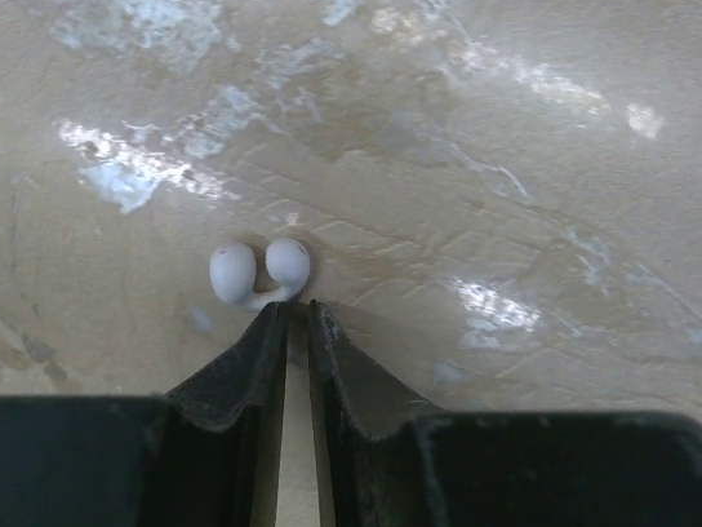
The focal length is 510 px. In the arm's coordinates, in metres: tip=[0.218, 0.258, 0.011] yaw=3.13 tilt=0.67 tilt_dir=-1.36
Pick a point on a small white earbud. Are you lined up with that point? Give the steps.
Small white earbud: pixel (232, 269)
Going straight down, the gripper lands at: (296, 309)
Gap right in the picture ~ -0.017 m
Gap up in the picture ~ 0.014 m
Picture right, in the arm's axes = (cos(yaw), sin(yaw)) = (cos(3.13), sin(3.13)) = (-1.000, 0.012)
Picture up, in the arm's axes = (-sin(yaw), cos(yaw)) = (-0.012, -1.000)
Move = gap right * picture right + gap up * picture up = -0.017 * (-1.000, 0.012) + 0.014 * (-0.012, -1.000) = (0.017, -0.014) m
New position = tip + move = (0.218, 0.258) + (0.017, -0.014) = (0.235, 0.244) m
Distance to move = sqrt(0.017**2 + (-0.014)**2) = 0.022 m
Lined up (within 0.02 m)? 0.022 >= 0.02, so no
